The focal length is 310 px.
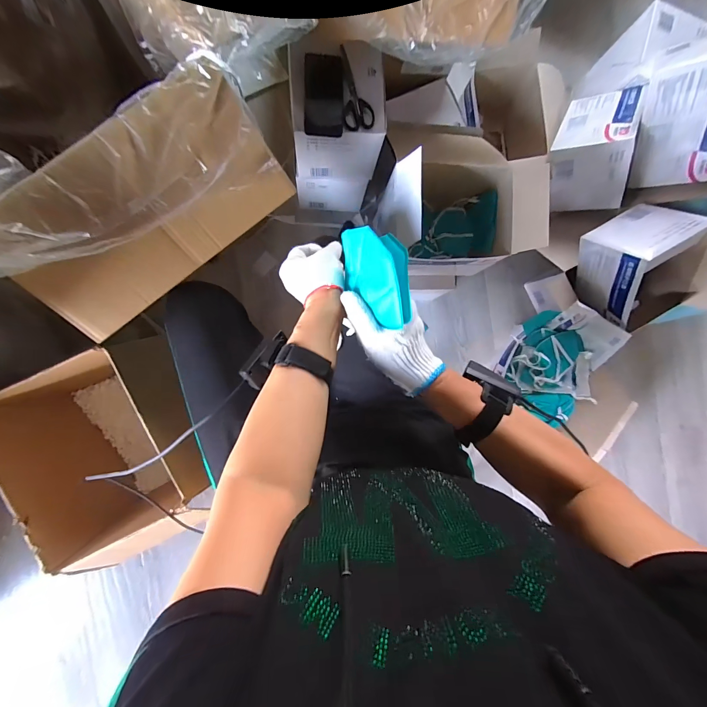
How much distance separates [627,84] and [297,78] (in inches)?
37.60

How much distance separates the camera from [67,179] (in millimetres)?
402

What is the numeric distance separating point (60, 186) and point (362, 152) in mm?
564

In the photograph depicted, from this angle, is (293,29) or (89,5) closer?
(293,29)

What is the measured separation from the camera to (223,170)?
0.444 meters

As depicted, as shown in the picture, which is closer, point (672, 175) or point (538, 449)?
point (538, 449)

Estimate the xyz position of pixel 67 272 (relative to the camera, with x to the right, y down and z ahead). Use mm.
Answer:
(-396, -113, 435)

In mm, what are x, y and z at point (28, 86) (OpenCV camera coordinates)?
(-582, -479, 563)

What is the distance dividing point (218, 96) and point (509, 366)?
925 mm

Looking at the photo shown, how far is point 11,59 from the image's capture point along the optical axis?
541 mm

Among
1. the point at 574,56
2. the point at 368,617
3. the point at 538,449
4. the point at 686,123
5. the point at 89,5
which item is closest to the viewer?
the point at 368,617

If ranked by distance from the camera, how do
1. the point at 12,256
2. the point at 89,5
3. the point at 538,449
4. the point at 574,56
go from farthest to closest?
the point at 574,56
the point at 89,5
the point at 12,256
the point at 538,449

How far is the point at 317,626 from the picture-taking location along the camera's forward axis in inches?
6.11

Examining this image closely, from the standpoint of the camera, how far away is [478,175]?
739 millimetres

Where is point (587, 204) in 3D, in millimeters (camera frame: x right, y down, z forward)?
(682, -434, 917)

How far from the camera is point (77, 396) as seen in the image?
2.622 ft

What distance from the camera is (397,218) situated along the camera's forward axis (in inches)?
26.62

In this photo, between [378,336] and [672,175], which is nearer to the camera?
[378,336]

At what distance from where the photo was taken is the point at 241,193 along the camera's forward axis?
470 millimetres

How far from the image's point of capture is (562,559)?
0.201 meters

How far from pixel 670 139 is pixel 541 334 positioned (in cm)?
55.5

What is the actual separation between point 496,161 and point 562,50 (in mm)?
875

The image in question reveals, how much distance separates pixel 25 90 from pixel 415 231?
0.749 metres
